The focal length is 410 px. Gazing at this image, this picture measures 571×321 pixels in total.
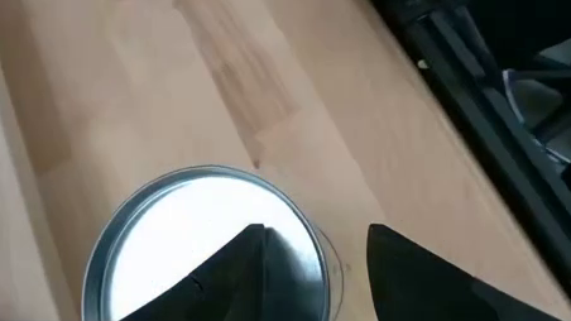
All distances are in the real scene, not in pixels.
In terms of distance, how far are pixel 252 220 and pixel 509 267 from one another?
13.6 cm

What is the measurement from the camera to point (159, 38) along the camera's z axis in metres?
0.24

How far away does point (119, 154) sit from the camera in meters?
0.23

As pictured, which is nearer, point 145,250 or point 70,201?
point 145,250

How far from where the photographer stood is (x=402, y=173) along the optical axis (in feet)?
0.67

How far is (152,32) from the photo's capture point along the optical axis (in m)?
0.25

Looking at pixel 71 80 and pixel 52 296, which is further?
pixel 71 80

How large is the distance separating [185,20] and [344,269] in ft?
0.56

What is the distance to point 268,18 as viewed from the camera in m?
0.24

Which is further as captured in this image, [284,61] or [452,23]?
[284,61]

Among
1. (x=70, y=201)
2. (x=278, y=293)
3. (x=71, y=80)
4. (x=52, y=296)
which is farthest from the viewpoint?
(x=71, y=80)

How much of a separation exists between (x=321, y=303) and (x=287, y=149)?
119mm

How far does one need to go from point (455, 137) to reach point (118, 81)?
7.53 inches

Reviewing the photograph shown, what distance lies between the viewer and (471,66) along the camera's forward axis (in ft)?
0.67

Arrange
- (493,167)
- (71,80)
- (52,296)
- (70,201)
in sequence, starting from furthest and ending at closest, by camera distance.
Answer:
1. (71,80)
2. (70,201)
3. (493,167)
4. (52,296)

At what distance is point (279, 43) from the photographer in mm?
231

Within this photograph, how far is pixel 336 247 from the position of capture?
19.8cm

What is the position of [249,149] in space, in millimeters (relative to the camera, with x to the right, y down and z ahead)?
(-19, -6, 218)

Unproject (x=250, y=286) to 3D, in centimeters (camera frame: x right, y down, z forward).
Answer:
(-0.7, 2.5, 8.0)

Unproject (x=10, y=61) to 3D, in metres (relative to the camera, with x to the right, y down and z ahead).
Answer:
(-0.177, -0.064, 0.259)

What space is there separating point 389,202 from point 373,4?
111 millimetres

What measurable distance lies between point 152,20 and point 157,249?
18.0 centimetres

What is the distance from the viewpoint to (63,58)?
0.829ft
